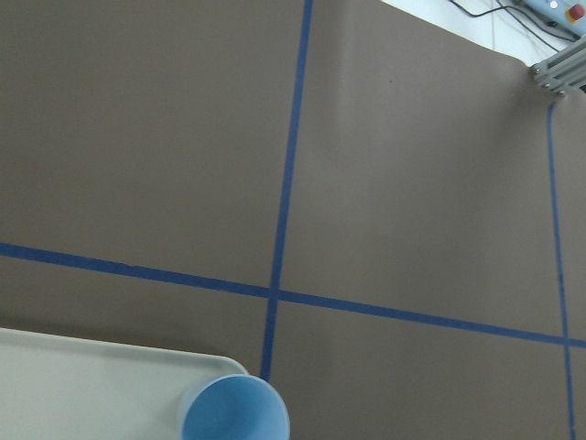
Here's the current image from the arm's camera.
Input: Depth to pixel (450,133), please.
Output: about 50.1 cm
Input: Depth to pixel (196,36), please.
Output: about 42.0 cm
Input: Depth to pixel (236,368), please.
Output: about 36.2 cm
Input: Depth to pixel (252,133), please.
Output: about 41.7 cm
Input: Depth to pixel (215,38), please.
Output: about 42.6 cm
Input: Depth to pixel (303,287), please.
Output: about 40.0 cm
